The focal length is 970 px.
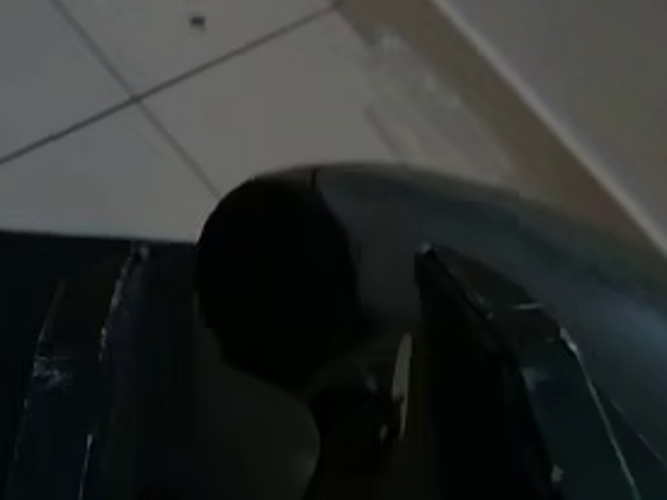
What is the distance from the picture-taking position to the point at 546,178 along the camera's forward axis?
3.637 feet

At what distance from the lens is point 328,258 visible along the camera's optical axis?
401mm

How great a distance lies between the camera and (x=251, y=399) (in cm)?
44.6

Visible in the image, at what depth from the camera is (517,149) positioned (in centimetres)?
110.9

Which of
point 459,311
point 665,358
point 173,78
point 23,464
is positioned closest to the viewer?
point 23,464

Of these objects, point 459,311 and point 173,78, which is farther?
point 173,78

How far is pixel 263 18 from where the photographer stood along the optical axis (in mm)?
1033

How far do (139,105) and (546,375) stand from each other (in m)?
0.802

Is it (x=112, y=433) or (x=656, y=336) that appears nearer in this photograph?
(x=112, y=433)

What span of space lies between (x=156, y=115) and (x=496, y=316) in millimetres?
794

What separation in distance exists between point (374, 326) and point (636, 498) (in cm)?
31.5

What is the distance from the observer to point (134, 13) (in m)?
0.908

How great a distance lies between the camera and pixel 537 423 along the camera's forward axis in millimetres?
82

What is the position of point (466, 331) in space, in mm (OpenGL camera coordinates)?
(13, -8, -97)

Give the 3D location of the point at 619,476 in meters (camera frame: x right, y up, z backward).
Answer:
(0.022, -0.017, -0.079)

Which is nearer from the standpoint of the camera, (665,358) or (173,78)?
(665,358)

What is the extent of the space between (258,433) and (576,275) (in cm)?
17.0

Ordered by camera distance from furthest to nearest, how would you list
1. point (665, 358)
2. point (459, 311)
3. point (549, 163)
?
point (549, 163), point (665, 358), point (459, 311)

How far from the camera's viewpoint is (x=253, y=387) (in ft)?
1.448

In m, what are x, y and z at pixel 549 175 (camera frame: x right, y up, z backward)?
(0.236, 0.084, -1.106)

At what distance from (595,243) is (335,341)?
0.107 metres

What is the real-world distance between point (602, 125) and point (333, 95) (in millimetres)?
285

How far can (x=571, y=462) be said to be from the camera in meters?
0.079
